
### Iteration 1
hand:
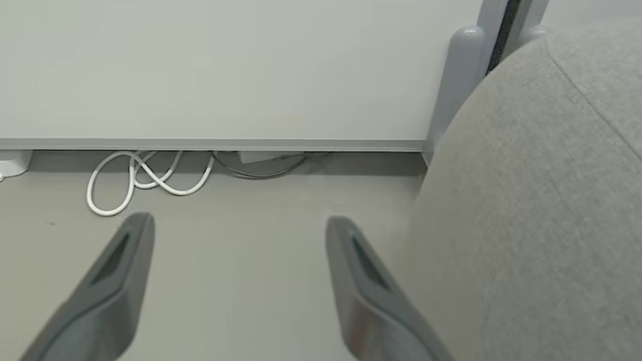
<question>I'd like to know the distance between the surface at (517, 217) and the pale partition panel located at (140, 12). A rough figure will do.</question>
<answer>49cm</answer>
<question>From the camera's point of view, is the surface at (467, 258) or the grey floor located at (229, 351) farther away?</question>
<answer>the grey floor located at (229, 351)</answer>
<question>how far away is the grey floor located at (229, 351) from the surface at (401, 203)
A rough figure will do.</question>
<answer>34cm</answer>
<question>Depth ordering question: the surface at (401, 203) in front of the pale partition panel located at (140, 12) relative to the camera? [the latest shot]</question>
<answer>no</answer>
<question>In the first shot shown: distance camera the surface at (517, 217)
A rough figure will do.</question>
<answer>23cm</answer>

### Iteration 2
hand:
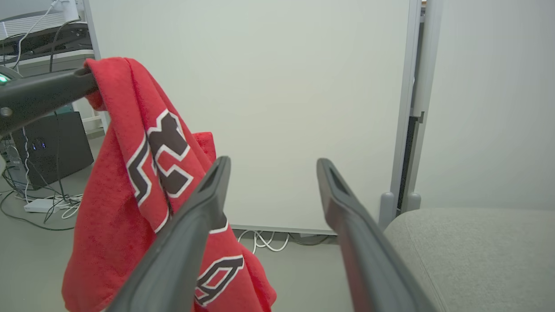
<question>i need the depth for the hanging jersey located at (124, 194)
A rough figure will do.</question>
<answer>13cm</answer>
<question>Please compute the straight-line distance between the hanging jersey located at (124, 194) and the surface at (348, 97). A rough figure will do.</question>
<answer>62cm</answer>
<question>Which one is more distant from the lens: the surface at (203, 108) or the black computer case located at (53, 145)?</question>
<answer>the black computer case located at (53, 145)</answer>
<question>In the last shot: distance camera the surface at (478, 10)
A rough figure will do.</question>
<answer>51cm</answer>

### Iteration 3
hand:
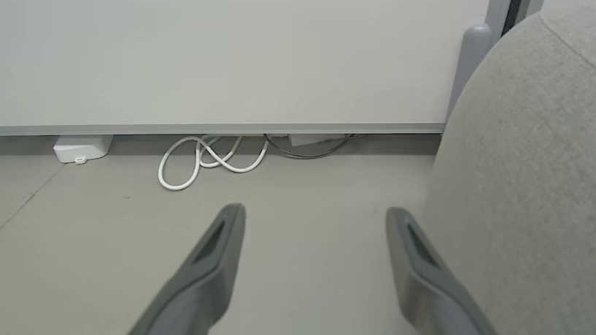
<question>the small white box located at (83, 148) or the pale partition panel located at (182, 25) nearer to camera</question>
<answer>the pale partition panel</answer>
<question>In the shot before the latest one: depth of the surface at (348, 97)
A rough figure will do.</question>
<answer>64cm</answer>
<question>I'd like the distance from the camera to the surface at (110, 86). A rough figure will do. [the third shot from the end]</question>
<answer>58cm</answer>
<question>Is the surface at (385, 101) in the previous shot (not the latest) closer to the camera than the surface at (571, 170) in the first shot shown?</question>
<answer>no</answer>
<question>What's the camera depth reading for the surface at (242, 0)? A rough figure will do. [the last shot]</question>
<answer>53cm</answer>
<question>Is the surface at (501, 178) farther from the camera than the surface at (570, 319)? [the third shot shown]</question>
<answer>yes</answer>
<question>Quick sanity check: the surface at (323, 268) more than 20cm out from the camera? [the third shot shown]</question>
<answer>yes</answer>
